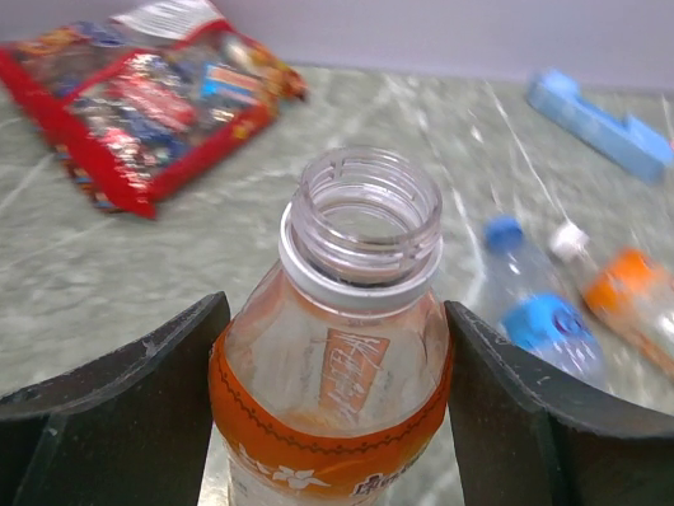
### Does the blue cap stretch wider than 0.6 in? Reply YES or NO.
YES

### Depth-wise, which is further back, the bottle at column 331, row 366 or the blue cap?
The blue cap

